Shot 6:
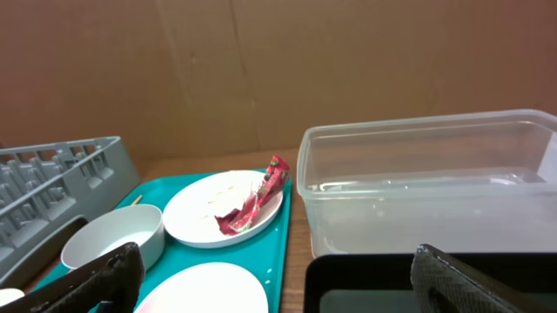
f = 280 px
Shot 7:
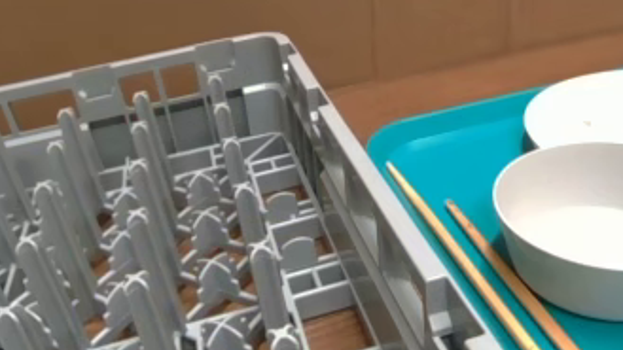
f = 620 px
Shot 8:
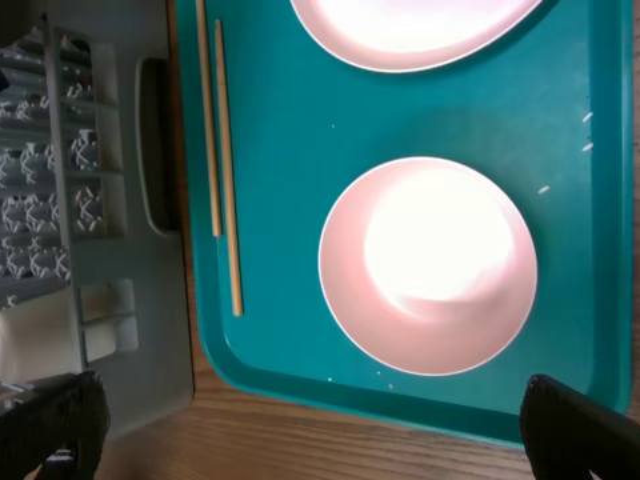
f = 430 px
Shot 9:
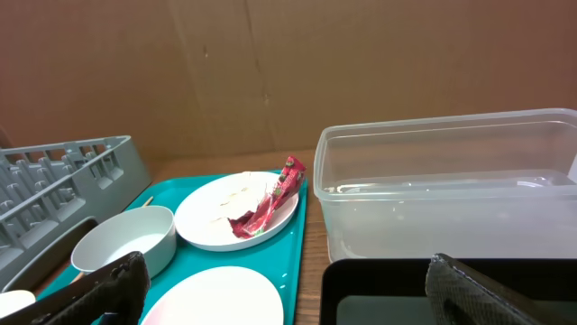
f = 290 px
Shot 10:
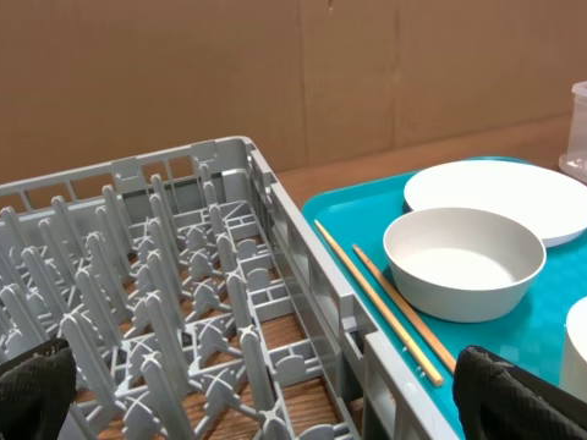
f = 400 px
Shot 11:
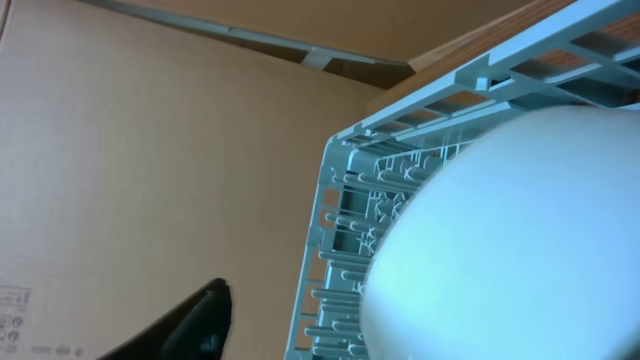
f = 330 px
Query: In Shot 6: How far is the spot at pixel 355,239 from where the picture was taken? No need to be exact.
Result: The estimated depth of the spot at pixel 355,239 from the camera is 30 cm.
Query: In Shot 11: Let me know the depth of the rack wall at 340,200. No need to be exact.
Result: The range from the camera to the rack wall at 340,200 is 50 cm.
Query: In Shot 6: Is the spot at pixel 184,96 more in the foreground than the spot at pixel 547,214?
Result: No
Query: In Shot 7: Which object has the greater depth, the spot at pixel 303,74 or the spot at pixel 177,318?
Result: Between the spot at pixel 177,318 and the spot at pixel 303,74, the one that lies farther from the camera is the spot at pixel 303,74.
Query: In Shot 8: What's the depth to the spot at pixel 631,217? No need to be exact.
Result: The distance between the lens and the spot at pixel 631,217 is 22 cm.
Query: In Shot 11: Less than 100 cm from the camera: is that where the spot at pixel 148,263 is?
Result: Yes
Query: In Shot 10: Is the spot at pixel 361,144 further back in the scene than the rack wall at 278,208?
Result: Yes
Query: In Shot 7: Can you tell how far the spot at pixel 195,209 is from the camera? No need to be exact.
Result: The distance from the camera to the spot at pixel 195,209 is 42 cm.
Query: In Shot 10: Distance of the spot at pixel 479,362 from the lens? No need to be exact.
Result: The spot at pixel 479,362 appears at a camera distance of 9 cm.
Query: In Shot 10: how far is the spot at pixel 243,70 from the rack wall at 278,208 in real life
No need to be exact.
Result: Going straight from the rack wall at 278,208 to the spot at pixel 243,70 covers 29 cm.
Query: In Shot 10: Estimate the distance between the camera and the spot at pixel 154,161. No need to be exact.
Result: The spot at pixel 154,161 appears at a camera distance of 46 cm.
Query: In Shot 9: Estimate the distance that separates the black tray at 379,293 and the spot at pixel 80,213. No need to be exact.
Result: Going straight from the black tray at 379,293 to the spot at pixel 80,213 covers 43 cm.
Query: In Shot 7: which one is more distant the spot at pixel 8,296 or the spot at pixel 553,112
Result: Ranking the spot at pixel 8,296 and the spot at pixel 553,112 by depth, the farther comes out as the spot at pixel 553,112.
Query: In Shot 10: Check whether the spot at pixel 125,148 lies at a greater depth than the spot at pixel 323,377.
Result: Yes
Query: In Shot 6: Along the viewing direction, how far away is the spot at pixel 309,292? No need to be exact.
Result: The spot at pixel 309,292 lies at roughly 27 cm from the camera.
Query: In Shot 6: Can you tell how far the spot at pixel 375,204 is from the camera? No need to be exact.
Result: Seen from the camera, the spot at pixel 375,204 lies at a depth of 27 cm.
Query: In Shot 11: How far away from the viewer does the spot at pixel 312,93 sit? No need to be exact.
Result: The estimated depth of the spot at pixel 312,93 from the camera is 68 cm.
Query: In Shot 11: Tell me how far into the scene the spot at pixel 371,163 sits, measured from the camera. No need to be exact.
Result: The distance between the lens and the spot at pixel 371,163 is 50 cm.
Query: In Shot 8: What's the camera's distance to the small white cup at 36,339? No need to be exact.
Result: The camera sees the small white cup at 36,339 at a depth of 32 cm.
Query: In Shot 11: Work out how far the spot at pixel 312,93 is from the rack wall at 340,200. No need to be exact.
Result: In the real scene, the spot at pixel 312,93 and the rack wall at 340,200 are separated by 28 cm, point to point.
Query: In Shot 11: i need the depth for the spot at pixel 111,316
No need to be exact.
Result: The spot at pixel 111,316 is at a depth of 57 cm.
